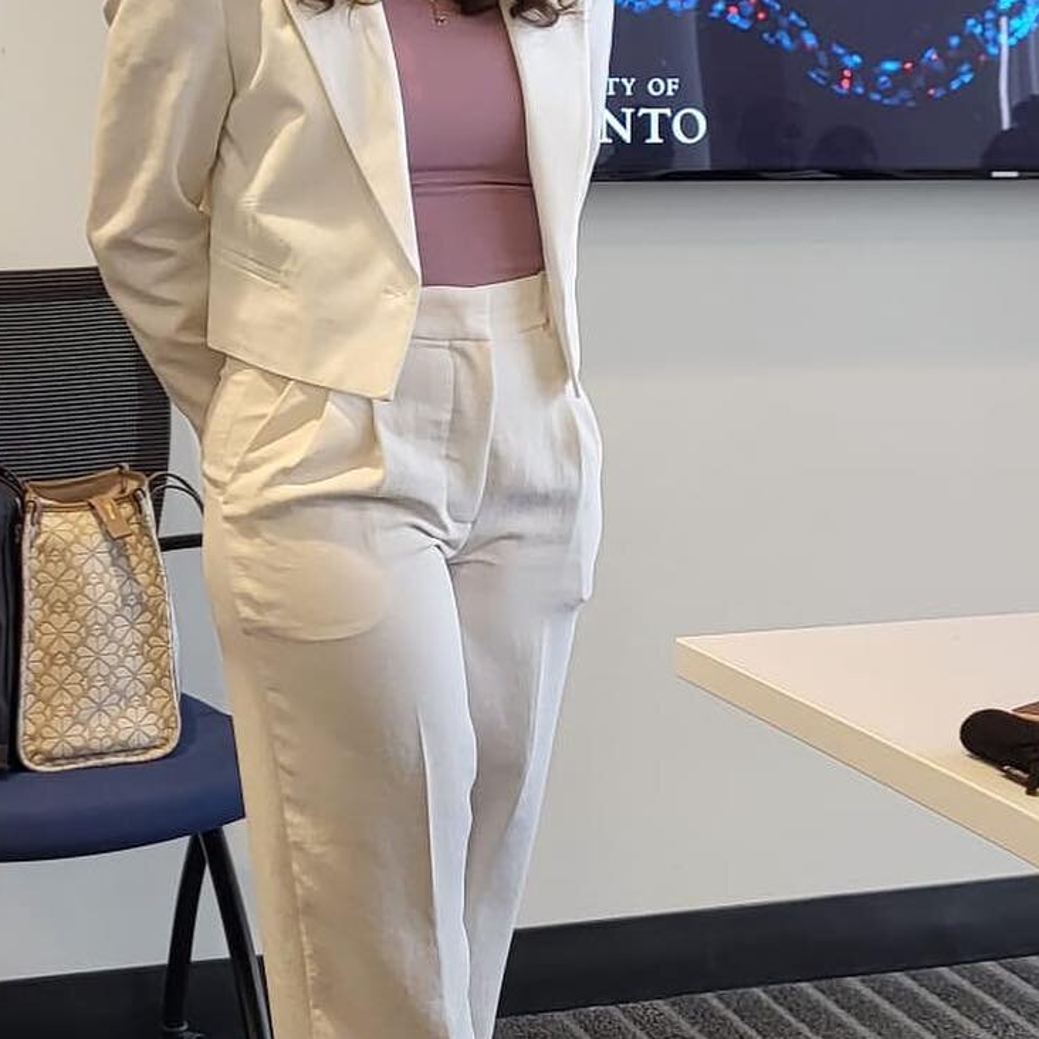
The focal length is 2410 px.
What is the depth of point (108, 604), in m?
2.56
